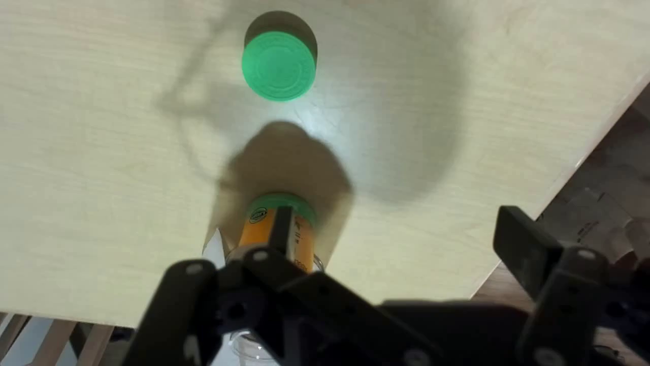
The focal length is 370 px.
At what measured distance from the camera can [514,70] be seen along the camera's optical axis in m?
0.362

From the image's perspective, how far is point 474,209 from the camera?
0.479 metres

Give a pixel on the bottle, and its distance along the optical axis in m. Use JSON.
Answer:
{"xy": [302, 239], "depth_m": 0.429}

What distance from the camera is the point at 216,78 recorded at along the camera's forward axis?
1.223 ft

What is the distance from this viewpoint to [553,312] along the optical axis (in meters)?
0.084

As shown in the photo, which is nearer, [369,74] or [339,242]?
[369,74]

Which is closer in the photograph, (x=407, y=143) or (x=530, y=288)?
(x=530, y=288)

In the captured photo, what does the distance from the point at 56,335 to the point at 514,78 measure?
0.907 m

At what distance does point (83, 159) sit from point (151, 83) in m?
0.145

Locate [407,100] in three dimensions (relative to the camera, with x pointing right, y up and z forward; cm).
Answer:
(8.2, 8.6, 38.3)

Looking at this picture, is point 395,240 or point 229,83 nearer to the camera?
point 229,83

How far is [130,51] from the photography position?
1.176ft

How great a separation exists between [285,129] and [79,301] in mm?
503

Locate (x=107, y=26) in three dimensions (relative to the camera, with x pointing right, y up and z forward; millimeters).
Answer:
(-203, 146, 344)

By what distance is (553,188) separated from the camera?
0.456 m

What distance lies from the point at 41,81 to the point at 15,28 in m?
0.051

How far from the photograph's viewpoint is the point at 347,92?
37.9 centimetres

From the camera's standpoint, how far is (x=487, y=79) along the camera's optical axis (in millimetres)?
368
